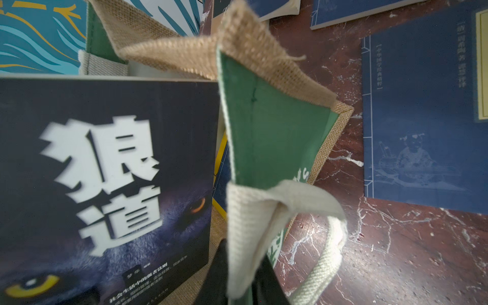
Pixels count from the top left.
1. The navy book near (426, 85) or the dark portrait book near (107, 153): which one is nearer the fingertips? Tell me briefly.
Pretty sure it's the dark portrait book.
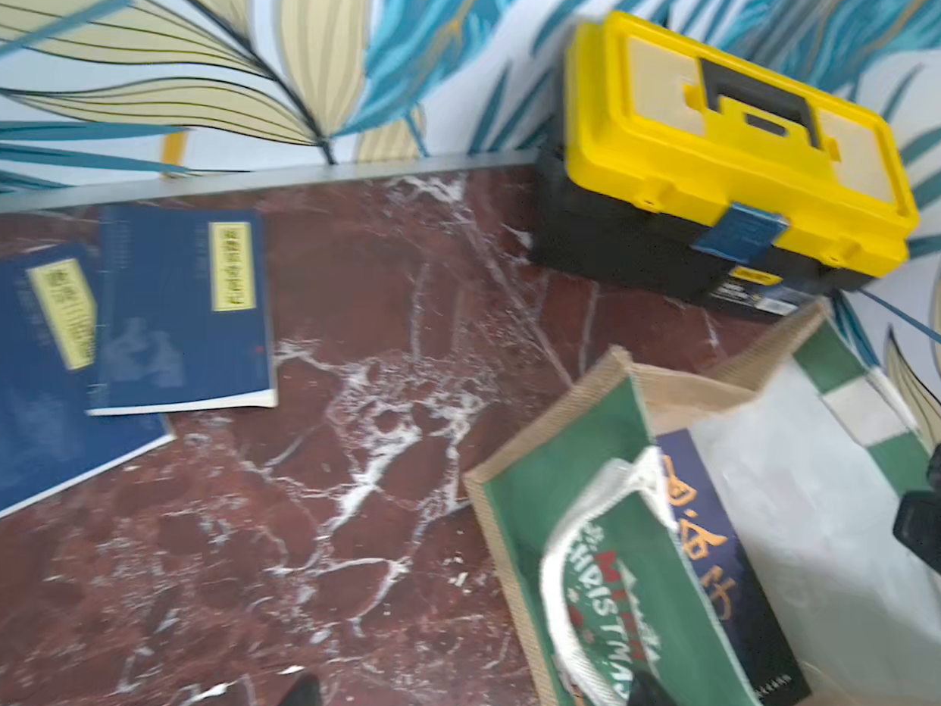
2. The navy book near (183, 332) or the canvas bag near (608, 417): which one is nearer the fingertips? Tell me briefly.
Pretty sure it's the canvas bag.
